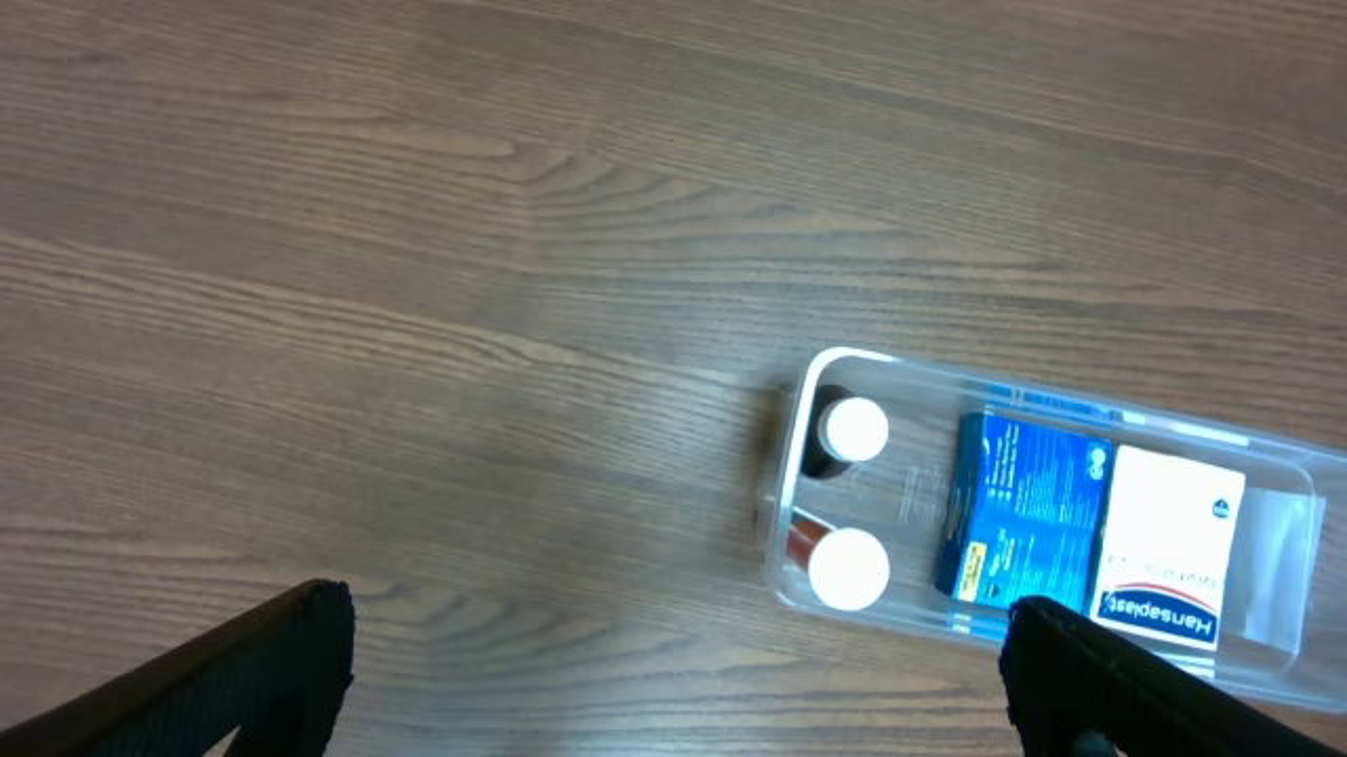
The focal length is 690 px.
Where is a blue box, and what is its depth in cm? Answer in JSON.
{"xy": [1032, 472], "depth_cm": 40.7}
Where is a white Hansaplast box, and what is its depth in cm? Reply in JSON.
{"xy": [1171, 516], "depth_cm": 40.3}
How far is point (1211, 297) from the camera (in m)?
0.47
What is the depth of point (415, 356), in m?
0.42
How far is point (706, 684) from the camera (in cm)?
41.7
